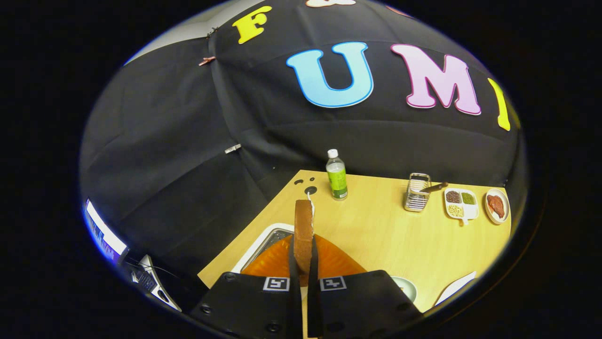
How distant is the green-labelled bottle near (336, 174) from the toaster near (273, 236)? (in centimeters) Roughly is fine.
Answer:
about 30 cm
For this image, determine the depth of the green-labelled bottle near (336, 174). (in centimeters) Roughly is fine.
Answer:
about 50 cm
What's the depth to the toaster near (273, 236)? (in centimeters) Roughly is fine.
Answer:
about 30 cm
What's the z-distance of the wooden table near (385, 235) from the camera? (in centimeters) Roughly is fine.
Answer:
about 38 cm
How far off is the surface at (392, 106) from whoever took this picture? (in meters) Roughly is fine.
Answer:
about 0.44 m
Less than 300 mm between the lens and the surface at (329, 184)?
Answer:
no
